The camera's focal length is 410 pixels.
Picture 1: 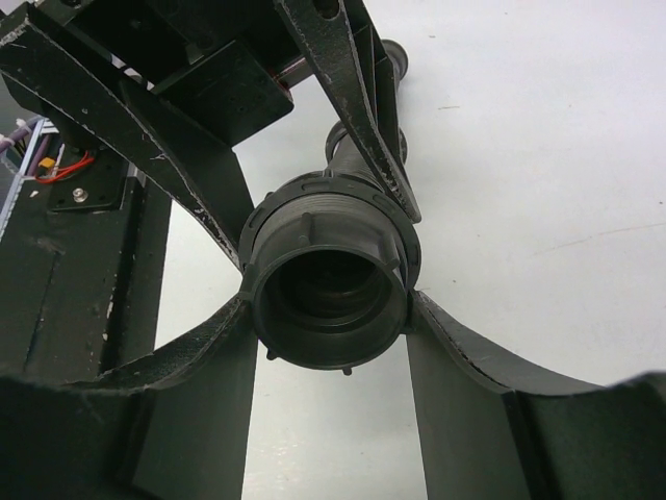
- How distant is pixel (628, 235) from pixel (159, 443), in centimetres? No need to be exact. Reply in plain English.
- ~46 cm
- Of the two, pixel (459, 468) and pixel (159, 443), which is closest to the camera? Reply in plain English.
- Pixel (159, 443).
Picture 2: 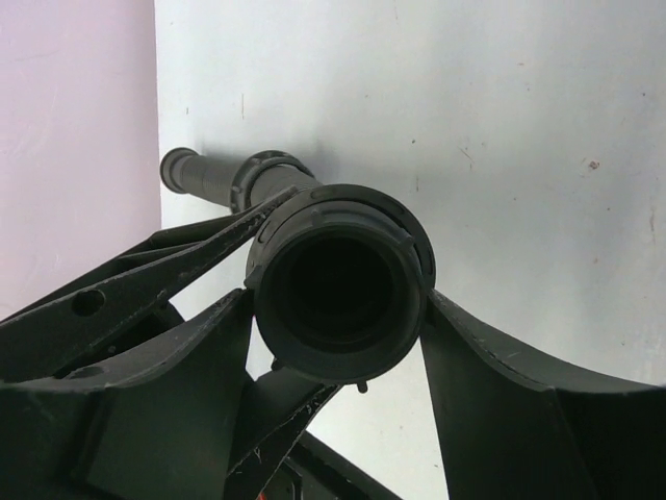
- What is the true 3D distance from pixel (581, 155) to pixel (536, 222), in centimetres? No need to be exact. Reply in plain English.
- I'd say 4 cm.
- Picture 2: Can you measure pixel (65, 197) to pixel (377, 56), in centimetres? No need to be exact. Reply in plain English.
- They're about 51 cm apart.
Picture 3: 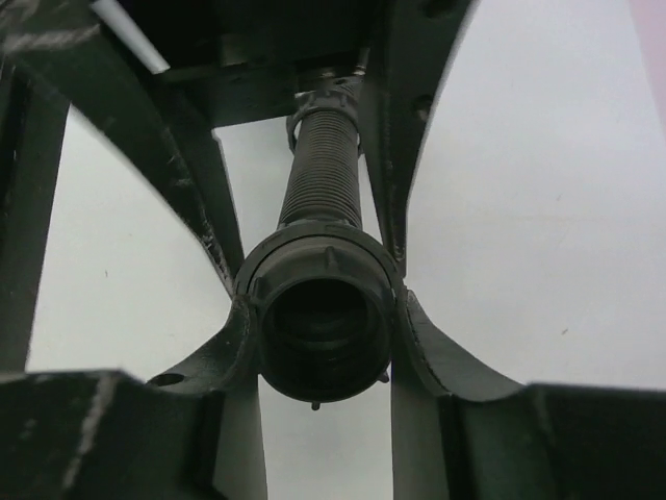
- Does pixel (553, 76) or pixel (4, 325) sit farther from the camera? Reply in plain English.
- The more distant is pixel (553, 76).
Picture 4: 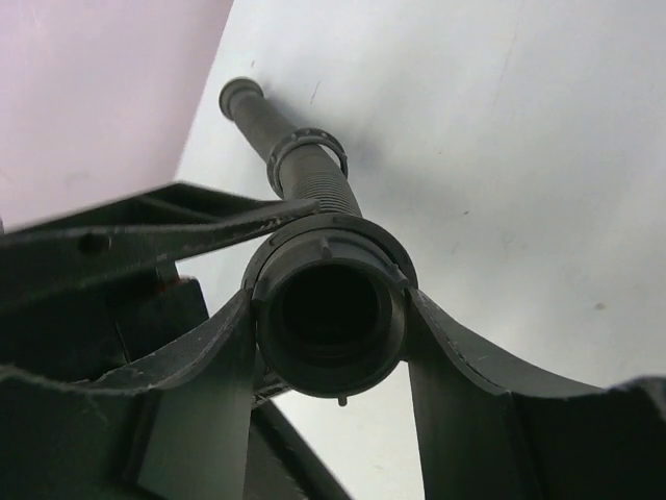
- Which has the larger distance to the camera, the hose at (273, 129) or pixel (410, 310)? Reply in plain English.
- The hose at (273, 129), it's more distant.
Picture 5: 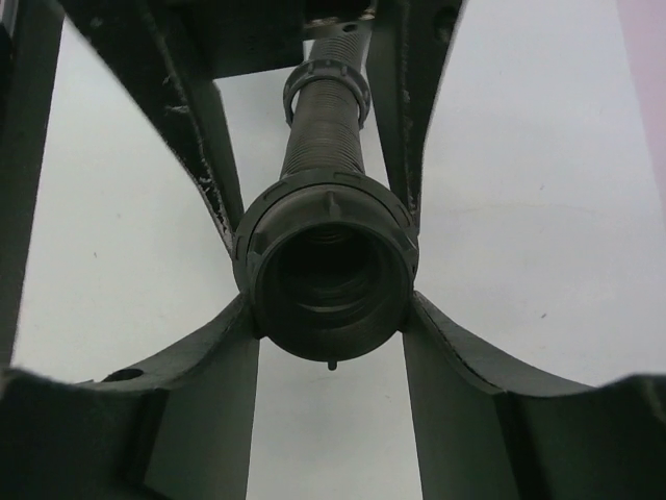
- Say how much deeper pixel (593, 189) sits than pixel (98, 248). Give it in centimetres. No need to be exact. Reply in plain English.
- Pixel (593, 189) is farther by 19 cm.
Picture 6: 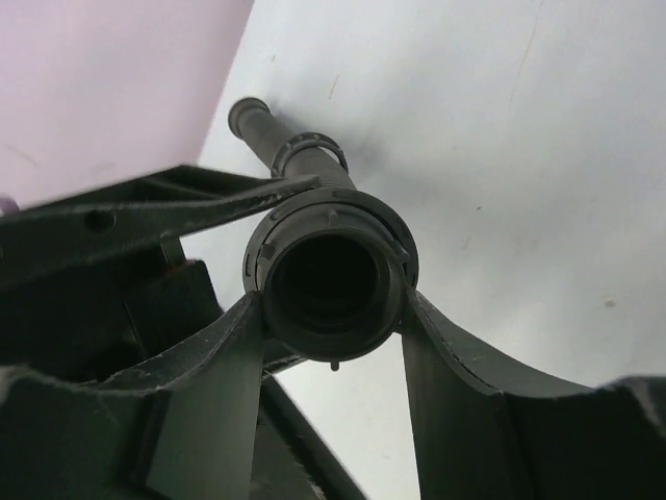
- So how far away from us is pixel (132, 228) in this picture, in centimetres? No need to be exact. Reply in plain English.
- Maybe 15 cm.
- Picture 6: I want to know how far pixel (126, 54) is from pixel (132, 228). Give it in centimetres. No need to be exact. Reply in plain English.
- That's roughly 54 cm.
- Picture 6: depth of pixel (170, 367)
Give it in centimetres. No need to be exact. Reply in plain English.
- Depth: 8 cm.
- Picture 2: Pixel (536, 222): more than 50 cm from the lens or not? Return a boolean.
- False
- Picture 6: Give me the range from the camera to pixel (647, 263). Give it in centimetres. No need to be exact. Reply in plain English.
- Pixel (647, 263) sits about 24 cm away.
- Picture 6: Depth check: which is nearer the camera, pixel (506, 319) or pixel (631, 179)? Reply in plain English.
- Pixel (631, 179) is the nearer one.
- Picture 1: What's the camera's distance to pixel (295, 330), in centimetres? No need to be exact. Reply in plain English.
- Depth: 16 cm.
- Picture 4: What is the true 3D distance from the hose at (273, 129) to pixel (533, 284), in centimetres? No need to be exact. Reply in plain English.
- Straight line: 26 cm.
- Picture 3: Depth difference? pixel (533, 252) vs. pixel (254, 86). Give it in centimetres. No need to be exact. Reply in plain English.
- by 28 cm
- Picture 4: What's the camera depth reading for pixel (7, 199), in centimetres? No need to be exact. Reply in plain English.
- I'd say 56 cm.
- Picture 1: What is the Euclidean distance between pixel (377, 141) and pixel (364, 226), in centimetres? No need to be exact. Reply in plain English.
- I'd say 3 cm.
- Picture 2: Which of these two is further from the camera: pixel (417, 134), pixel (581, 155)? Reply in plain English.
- Pixel (417, 134) lies farther out.
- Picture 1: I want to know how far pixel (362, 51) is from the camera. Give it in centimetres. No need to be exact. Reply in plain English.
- It's about 17 cm away.
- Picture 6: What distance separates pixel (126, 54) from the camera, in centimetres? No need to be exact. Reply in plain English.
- Maybe 56 cm.
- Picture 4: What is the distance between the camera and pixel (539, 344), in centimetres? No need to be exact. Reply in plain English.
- That's 27 cm.
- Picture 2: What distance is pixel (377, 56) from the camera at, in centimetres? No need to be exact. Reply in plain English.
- Close to 29 cm.
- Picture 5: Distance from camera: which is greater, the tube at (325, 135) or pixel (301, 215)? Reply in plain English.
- The tube at (325, 135) is further away.
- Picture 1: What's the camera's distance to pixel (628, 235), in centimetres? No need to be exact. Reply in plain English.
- 39 cm.
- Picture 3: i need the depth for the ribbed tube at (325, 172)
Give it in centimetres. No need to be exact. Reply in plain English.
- It's about 21 cm away.
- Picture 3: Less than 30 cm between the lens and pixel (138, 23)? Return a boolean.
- True
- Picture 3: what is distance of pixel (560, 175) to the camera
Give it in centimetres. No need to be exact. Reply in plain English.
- About 48 cm from the camera.
